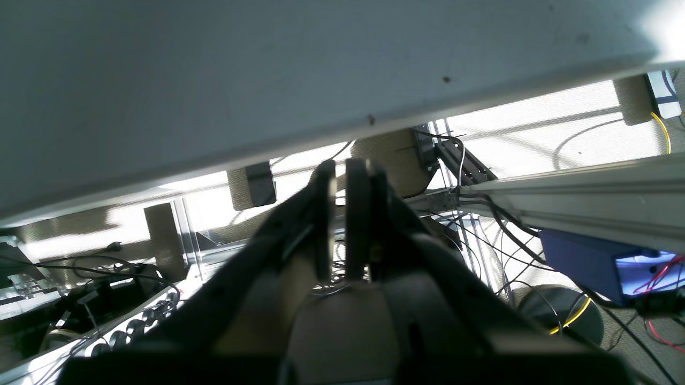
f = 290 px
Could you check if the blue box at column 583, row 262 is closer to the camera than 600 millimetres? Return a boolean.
true
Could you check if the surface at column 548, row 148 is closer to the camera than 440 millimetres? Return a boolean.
false
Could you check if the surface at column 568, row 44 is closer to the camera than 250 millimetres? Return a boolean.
true
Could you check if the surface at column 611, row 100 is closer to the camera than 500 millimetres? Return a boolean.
false
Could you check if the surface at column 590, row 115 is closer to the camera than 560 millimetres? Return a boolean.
false
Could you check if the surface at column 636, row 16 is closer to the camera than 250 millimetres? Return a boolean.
true
